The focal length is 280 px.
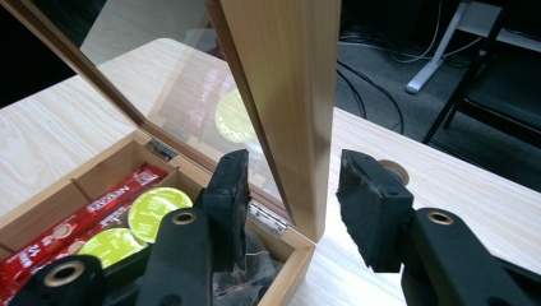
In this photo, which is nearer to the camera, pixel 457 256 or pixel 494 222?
pixel 457 256

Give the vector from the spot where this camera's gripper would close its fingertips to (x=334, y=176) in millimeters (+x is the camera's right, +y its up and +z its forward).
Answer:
(76, -25, 251)

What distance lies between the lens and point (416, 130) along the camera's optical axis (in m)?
1.354

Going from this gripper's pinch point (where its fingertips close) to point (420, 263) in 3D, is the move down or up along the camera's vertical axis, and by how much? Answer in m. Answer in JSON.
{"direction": "down", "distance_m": 0.020}

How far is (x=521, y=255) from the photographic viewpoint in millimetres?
297

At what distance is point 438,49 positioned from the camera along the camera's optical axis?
1646 mm

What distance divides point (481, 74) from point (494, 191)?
780 mm

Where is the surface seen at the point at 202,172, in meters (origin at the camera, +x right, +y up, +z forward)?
(-0.066, -0.019, 0.268)

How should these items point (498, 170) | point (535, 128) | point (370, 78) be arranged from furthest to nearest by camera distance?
point (370, 78) → point (498, 170) → point (535, 128)

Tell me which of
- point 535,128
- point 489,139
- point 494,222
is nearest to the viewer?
point 494,222

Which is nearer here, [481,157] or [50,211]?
[50,211]

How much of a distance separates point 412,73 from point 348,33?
1.902 ft

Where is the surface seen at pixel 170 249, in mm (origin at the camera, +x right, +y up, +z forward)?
(-19, -19, 54)

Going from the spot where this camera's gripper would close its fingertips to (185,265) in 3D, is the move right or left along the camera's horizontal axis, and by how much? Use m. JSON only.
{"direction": "left", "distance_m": 0.024}

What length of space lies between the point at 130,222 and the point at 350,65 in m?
1.733

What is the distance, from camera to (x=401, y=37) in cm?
158.4

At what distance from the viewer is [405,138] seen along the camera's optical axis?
0.416 metres

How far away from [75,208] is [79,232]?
42mm

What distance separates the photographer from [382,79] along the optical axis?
1640 mm

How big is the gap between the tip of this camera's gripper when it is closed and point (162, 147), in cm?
21.6

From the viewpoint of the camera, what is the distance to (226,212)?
0.068m

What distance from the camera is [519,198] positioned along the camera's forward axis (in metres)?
0.347

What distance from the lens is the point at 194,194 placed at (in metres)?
0.274

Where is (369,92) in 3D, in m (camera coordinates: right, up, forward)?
(0.558, 0.339, 1.554)

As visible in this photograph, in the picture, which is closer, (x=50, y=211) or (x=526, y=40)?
(x=50, y=211)

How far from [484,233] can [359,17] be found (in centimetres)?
192.2

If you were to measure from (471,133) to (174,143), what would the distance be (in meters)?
1.530
